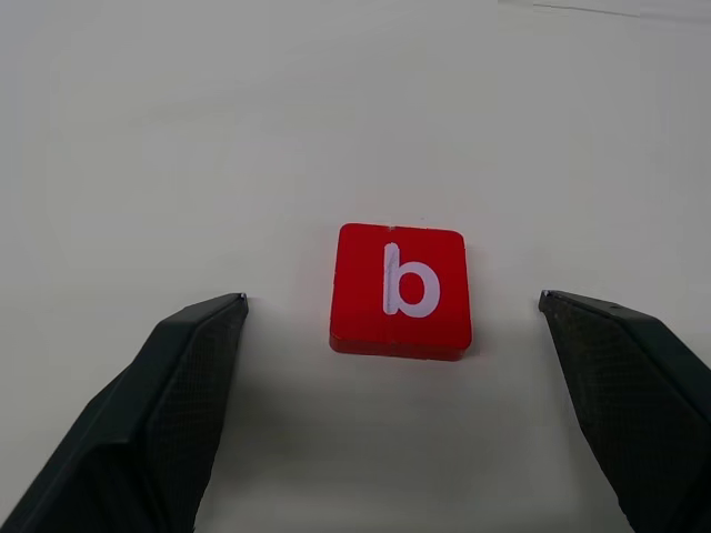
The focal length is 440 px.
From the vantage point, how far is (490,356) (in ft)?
0.33

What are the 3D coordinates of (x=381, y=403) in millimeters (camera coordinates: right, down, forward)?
(7, 30, 95)

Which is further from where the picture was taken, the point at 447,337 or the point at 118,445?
the point at 447,337

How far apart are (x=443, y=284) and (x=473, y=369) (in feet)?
0.07

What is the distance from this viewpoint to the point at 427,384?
98 millimetres

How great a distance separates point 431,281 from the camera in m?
0.10

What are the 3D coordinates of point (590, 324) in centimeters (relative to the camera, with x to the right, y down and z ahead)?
(4.5, 1.1, 8.2)

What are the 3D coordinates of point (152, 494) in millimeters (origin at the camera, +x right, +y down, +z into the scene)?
(-27, 32, 60)

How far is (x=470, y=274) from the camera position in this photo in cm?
11.1

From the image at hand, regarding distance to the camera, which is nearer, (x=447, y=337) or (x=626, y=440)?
(x=626, y=440)

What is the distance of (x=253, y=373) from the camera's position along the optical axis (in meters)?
0.10

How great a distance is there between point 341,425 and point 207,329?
0.04m

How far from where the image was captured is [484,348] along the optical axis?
0.10m

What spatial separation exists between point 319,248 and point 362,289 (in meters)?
0.02

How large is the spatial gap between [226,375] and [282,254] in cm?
3.8

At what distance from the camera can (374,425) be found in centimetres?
9.3

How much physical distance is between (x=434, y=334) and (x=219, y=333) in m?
0.04

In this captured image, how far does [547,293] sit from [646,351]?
27 mm

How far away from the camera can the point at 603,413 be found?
0.08m

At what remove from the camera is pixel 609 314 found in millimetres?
78
